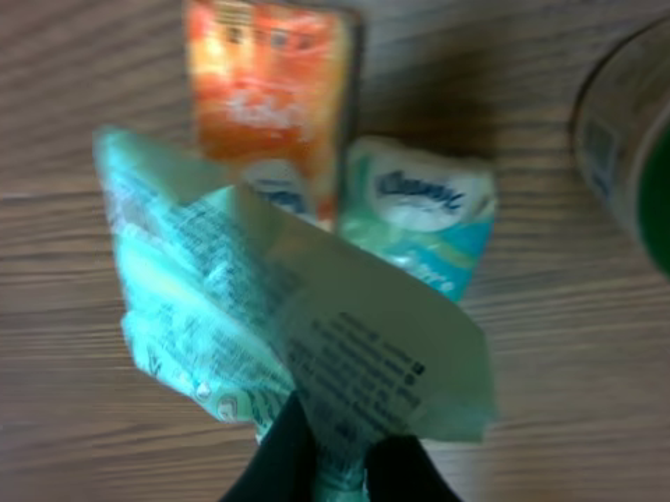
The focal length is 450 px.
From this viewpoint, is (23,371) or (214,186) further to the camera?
(23,371)

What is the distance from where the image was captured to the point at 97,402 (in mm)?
289

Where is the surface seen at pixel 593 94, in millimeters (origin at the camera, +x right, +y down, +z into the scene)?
(84, -51, 142)

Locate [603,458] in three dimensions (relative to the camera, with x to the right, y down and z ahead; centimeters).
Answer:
(14.4, 11.1, 23.5)

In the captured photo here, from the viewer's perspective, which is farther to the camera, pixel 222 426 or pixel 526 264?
pixel 222 426

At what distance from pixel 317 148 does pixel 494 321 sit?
117mm

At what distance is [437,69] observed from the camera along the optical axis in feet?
0.521

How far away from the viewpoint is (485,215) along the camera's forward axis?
6.12 inches

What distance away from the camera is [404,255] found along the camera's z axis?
0.535 feet

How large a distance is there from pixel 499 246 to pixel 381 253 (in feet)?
0.187

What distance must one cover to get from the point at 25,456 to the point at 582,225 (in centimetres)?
39.4

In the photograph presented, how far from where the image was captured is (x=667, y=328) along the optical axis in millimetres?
191

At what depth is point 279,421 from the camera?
7.8 cm

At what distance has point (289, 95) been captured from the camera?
14.6cm

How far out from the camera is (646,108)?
0.108 metres

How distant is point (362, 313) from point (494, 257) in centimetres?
13.0
